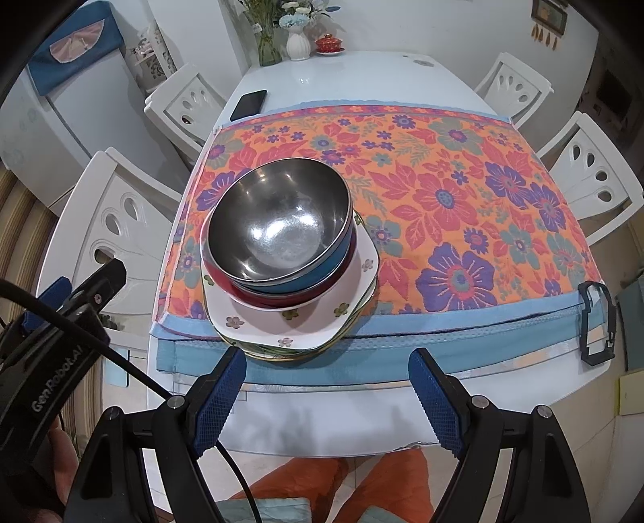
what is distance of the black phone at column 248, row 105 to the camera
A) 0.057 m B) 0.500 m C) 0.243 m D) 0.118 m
B)

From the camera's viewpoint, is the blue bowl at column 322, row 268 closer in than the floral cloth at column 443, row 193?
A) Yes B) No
A)

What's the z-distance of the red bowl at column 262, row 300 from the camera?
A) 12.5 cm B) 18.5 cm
B)

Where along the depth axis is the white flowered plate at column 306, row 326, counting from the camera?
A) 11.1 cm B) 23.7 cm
B)

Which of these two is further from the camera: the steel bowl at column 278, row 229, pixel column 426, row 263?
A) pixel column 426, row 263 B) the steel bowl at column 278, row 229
A)

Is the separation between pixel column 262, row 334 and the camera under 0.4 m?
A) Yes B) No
A)

